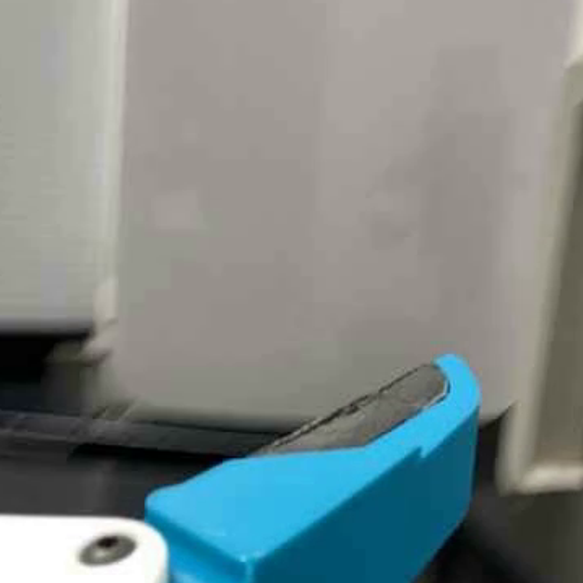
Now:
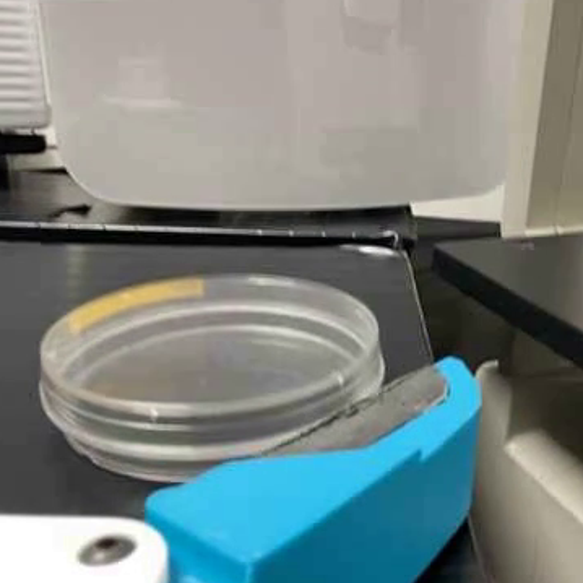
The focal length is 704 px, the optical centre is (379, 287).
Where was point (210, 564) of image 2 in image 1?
on the gripper
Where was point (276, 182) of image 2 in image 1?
[302, 396]
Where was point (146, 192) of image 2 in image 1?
[184, 397]
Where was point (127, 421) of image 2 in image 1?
out of view
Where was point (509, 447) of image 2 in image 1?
out of view
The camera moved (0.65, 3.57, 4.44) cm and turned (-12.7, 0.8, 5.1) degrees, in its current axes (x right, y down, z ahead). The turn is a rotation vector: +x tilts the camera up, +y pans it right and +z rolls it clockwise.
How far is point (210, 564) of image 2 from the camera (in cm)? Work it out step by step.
In image 1: it moves with the camera, so can't triangulate
Depth ≈ 7.0 cm
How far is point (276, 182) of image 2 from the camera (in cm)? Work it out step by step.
In image 1: (302, 396)
Lens distortion: small
Without the rotation = (302, 396) rotated by (12.7, -0.8, -5.1) degrees = (296, 246)
Disparity in y = 246 - 182 = 64 px
Pixels from centre = 246 - 287 = -41 px
Depth = (focal length · move down - pixels from centre · move ahead) / disparity = (704 · 3.57 - (-41) · 4.44) / 64 = (2513.28 - (-182.04)) / 64 = 2695.32 / 64 = 42.1 cm
